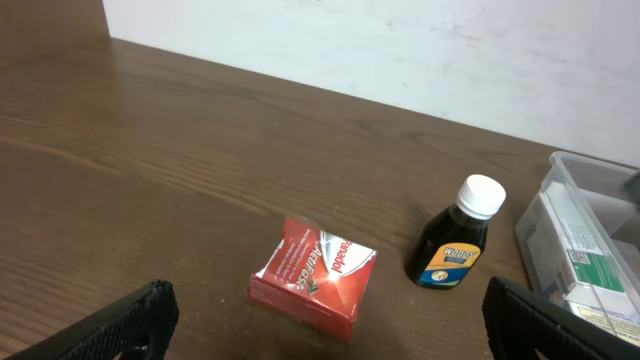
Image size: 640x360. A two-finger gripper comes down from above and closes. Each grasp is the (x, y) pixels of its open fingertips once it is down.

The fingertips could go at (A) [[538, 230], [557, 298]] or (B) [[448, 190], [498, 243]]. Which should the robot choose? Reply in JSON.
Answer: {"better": "B", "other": "misses"}

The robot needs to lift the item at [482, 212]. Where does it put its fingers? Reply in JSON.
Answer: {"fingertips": [[423, 191], [516, 246]]}

